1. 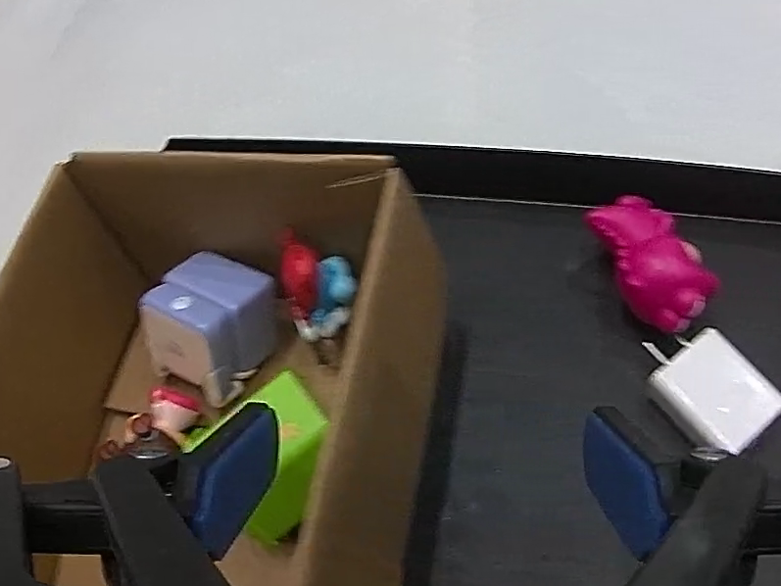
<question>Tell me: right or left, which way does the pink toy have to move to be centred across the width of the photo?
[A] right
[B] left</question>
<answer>B</answer>
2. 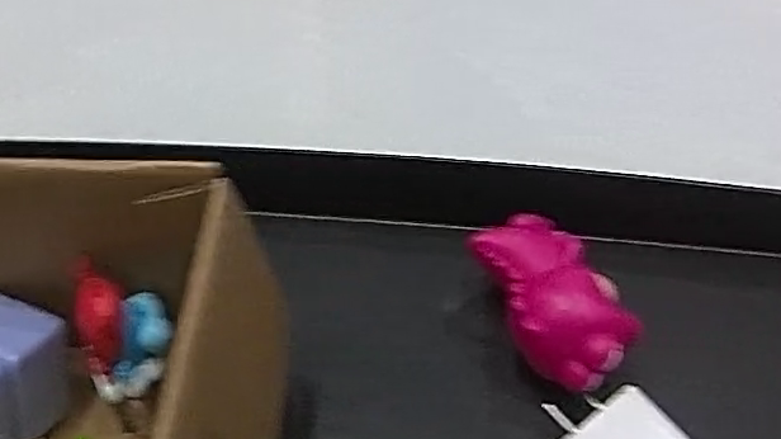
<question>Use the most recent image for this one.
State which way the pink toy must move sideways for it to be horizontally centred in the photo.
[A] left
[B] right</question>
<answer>A</answer>
